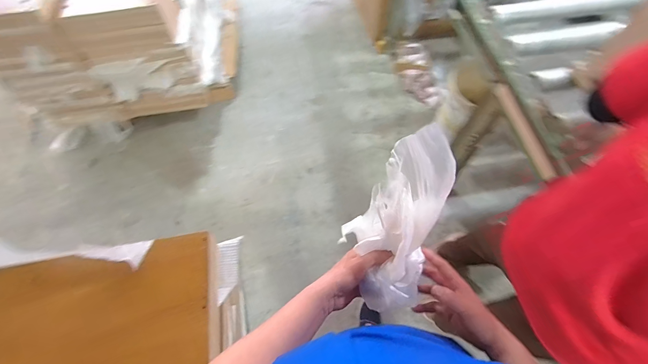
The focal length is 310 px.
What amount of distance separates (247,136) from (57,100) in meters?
0.897

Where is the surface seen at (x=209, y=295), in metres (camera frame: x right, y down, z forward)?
(-0.295, 0.291, 0.789)

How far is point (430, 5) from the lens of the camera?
159.9 cm

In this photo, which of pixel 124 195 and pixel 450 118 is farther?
pixel 124 195

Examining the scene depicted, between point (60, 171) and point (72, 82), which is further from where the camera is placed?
point (60, 171)

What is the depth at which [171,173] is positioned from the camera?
163.7 centimetres

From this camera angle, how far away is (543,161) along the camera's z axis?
2.667 feet

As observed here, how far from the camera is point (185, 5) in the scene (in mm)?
1414

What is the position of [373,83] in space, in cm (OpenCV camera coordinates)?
(28.0, -56.4, 175.1)

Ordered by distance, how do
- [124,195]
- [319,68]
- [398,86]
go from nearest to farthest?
[124,195] → [398,86] → [319,68]

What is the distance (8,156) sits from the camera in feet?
5.523

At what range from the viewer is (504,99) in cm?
92.1

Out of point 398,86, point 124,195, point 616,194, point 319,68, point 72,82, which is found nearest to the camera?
point 616,194

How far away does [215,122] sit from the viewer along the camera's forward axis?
178.0 centimetres

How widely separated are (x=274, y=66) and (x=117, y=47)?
918 mm

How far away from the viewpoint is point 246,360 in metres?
0.343

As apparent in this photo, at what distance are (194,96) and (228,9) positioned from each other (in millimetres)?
793

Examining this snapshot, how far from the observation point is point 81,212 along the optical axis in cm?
150.7

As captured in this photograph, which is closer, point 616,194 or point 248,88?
point 616,194

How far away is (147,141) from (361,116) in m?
1.224

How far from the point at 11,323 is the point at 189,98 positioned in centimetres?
113.2

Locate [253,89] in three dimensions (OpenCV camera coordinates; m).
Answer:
(-0.435, -0.566, 1.880)

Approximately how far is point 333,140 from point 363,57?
2.255ft
